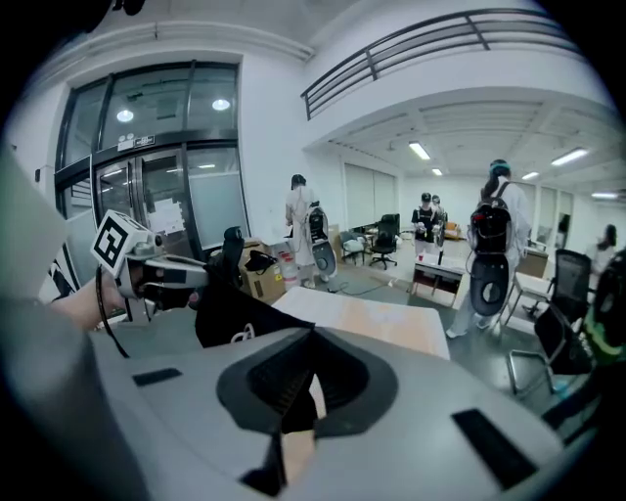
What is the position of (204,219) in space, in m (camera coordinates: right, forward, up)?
(-1.823, 2.106, 0.566)

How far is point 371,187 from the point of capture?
14.244 ft

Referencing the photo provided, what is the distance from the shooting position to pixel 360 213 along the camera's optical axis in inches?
166.85

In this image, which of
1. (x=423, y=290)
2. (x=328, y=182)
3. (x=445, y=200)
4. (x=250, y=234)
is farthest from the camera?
(x=445, y=200)

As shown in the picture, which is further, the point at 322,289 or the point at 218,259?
the point at 322,289

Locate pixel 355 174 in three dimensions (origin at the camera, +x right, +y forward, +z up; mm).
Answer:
(1161, 3790, 2223)

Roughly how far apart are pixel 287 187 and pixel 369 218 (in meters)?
3.055

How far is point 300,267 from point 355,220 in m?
2.689

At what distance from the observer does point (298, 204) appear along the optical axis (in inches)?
67.43

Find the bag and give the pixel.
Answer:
(235,314)

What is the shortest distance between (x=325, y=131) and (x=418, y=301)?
287.0cm

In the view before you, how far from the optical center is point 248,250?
2.028 metres

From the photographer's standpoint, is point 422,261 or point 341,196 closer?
point 422,261

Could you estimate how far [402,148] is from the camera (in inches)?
113.43

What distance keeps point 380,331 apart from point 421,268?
1564 millimetres

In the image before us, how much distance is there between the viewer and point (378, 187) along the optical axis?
457.7 cm

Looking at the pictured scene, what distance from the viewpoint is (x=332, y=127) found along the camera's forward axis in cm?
187.3

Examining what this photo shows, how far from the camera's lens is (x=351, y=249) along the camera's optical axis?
3.267 m
